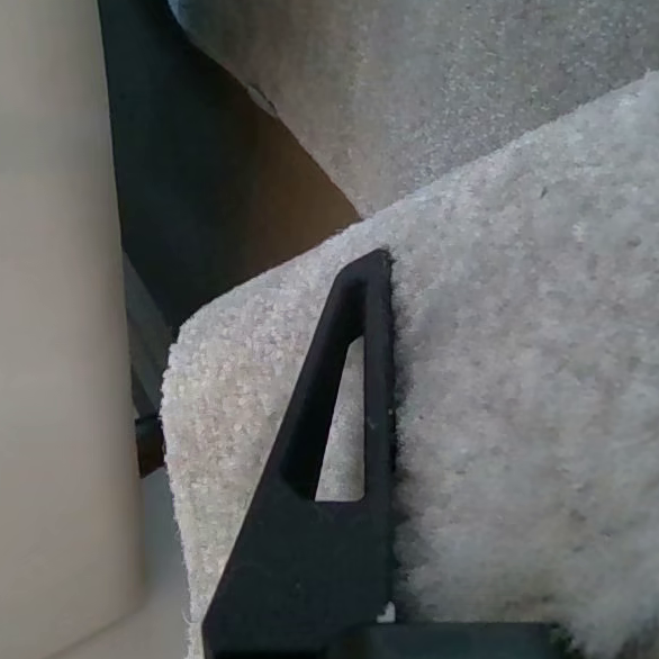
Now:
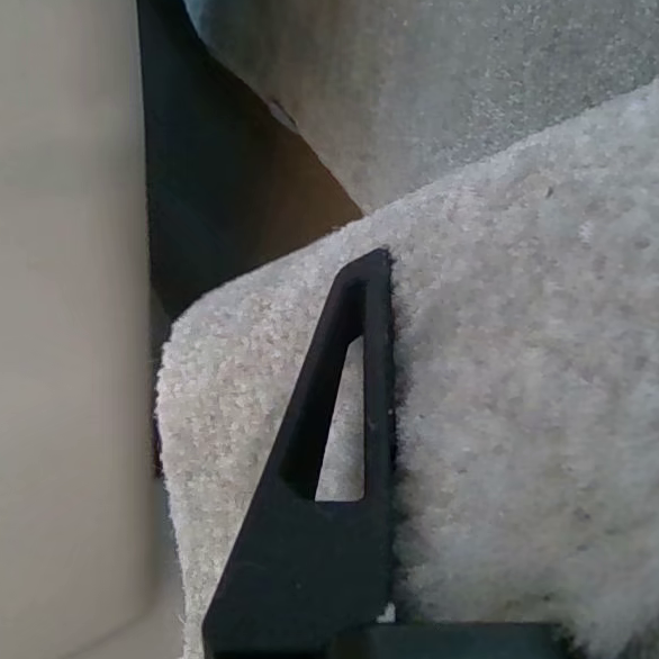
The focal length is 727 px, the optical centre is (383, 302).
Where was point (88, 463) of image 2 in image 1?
[68, 455]
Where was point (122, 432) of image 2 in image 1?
[102, 423]
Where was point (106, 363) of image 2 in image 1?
[81, 351]
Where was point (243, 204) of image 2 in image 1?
[228, 193]
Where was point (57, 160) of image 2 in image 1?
[17, 137]
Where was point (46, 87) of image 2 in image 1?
[1, 60]
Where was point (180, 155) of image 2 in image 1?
[165, 147]
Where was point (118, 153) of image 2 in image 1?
[81, 131]
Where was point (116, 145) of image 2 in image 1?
[79, 123]
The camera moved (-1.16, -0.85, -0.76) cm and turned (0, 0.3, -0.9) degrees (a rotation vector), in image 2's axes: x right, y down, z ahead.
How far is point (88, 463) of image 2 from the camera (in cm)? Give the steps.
Same point in image 1: (68, 455)
Lens distortion: small
With the camera's turn undone = (68, 455) rotated by (0, -0.3, 0.9) degrees = (61, 450)
Disparity in x = 61 − 88 = -27 px
Pixels from centre = 61 − 383 = -322 px
Depth = (focal length × move right − pixels from centre × move ahead) ÷ disparity = (727 × (-1.16) − (-322) × (-0.76)) ÷ (-27) = (-843.32 − 244.72) ÷ (-27) = -1088.04 ÷ (-27) = 40.3 cm
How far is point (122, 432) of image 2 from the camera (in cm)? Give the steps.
Same point in image 1: (102, 423)
Lens distortion: small
With the camera's turn undone = (102, 423) rotated by (0, -0.3, 0.9) degrees = (96, 419)
Disparity in x = 96 − 122 = -26 px
Pixels from centre = 96 − 383 = -287 px
Depth = (focal length × move right − pixels from centre × move ahead) ÷ disparity = (727 × (-1.16) − (-287) × (-0.76)) ÷ (-26) = (-843.32 − 218.12) ÷ (-26) = -1061.44 ÷ (-26) = 40.8 cm
